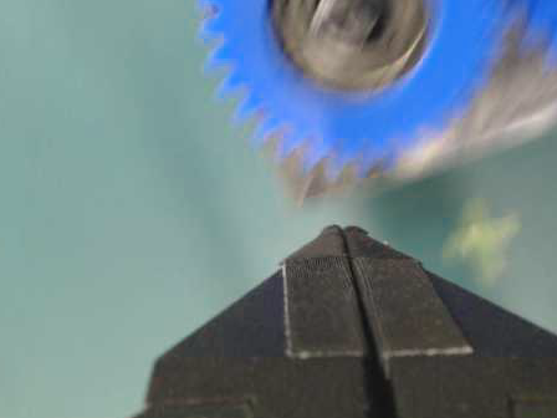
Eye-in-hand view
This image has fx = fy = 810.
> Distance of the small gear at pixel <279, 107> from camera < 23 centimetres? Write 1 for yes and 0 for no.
1
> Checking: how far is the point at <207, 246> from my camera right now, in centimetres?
27.3 centimetres
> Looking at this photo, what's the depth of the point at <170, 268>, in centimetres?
27.9 centimetres
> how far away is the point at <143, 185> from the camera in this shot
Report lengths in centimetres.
26.9 centimetres
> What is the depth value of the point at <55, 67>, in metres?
0.259 metres
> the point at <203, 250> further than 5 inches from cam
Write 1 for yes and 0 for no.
1
